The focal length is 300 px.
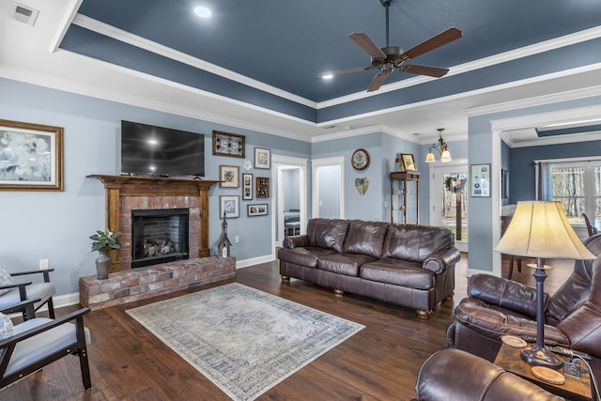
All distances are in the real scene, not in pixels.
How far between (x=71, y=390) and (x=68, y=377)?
19cm

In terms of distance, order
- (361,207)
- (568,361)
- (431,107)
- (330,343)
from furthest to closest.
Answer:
1. (361,207)
2. (431,107)
3. (330,343)
4. (568,361)

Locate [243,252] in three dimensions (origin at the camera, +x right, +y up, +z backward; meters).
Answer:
(-1.07, -0.97, -5.63)

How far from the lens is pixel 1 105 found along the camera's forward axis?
3.26 metres

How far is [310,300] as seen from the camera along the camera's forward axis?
12.4 ft

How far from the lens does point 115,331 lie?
115 inches

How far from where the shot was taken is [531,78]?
3670 mm

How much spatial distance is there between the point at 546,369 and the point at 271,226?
5.14 m

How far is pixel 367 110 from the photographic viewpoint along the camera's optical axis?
5.20m

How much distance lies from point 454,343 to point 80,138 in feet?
14.9

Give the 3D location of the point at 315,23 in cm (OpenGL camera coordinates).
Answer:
(17, 189, -321)

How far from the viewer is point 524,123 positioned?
4.32m

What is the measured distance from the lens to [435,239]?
12.4 ft

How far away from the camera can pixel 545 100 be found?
4.15 m

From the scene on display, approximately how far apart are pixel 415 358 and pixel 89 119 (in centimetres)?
453

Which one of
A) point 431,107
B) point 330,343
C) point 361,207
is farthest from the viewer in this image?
point 361,207

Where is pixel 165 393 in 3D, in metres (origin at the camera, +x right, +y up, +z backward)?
(-0.90, -1.30, -2.01)

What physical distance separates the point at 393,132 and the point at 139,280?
17.7 ft

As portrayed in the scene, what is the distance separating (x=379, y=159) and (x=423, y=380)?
204 inches

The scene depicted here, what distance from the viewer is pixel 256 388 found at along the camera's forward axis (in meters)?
2.06

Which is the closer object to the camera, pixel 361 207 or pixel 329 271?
pixel 329 271

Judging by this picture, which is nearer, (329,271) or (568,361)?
(568,361)

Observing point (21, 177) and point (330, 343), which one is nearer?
point (330, 343)
